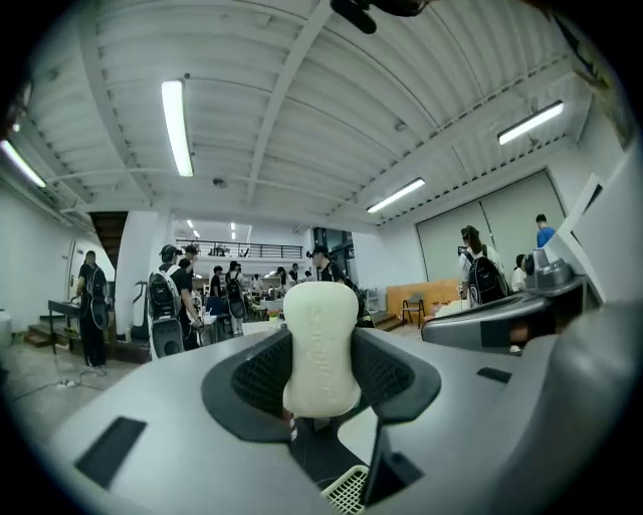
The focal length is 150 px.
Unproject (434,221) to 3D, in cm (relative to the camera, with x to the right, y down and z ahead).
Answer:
(322.9, -96.2, 365.6)

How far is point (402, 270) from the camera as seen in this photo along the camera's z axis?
13.916 feet

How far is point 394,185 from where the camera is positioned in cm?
272.7

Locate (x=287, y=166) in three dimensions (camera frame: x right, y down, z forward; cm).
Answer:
(-48.9, -135.5, 208.6)

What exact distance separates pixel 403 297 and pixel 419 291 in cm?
51.4

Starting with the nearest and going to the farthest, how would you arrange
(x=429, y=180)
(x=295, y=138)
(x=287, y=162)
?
1. (x=295, y=138)
2. (x=287, y=162)
3. (x=429, y=180)

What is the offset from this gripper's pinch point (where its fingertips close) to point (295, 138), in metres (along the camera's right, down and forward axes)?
(-0.311, -1.524, 1.504)

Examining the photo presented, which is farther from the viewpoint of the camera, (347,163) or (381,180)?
(381,180)

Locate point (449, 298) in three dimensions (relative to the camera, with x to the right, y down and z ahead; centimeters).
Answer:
(318.2, 104.5, 300.8)

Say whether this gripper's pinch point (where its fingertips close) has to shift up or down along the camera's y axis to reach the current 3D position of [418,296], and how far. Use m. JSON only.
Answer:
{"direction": "down", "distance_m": 1.029}

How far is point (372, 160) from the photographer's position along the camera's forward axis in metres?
2.069

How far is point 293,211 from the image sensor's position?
10.990ft

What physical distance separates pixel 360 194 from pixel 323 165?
116.3cm

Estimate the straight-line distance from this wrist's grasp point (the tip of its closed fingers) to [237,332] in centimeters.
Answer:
398.2

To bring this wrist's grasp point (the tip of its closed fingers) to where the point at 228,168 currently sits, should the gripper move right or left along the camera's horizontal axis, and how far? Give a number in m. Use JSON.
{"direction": "left", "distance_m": 1.371}

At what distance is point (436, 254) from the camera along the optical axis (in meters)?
3.605

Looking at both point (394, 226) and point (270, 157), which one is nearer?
point (270, 157)

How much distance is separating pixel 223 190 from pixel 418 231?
4.972 metres

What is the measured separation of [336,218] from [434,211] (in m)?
2.757

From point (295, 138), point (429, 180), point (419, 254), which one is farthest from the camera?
point (419, 254)

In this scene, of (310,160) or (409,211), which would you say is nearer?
(310,160)

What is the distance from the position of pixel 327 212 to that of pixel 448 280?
352.1 cm

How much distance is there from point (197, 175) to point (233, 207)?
0.901 m

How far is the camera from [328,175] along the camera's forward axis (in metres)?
2.381

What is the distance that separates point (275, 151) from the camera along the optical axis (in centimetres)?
177.6

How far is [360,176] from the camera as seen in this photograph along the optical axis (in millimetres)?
2451

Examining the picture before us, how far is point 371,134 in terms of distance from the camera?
5.246 ft
